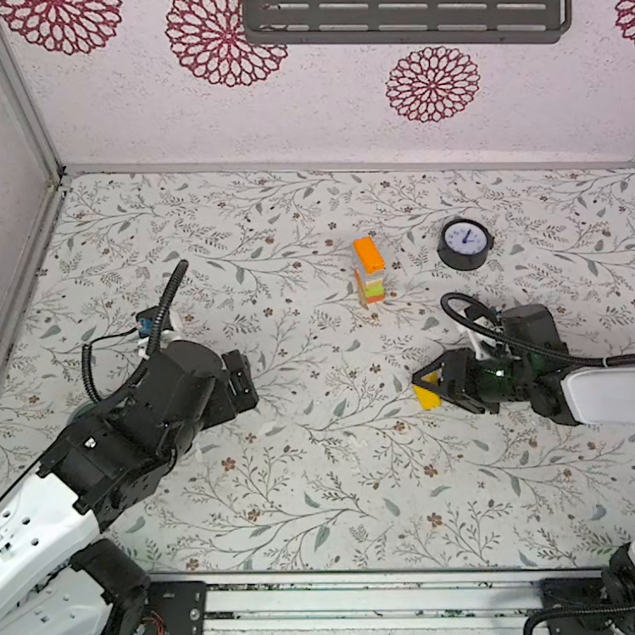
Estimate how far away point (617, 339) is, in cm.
100.4
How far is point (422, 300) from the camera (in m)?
1.048
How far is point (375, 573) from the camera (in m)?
0.794
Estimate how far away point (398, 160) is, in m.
1.284
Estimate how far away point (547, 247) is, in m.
1.120
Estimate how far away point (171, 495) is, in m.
0.848
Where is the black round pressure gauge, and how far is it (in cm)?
(465, 243), 109.3 cm
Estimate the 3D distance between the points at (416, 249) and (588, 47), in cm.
45.8
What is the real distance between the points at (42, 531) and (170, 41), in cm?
80.2
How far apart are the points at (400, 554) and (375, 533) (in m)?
0.039
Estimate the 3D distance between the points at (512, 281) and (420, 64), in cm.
41.2
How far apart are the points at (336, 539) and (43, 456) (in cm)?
43.5
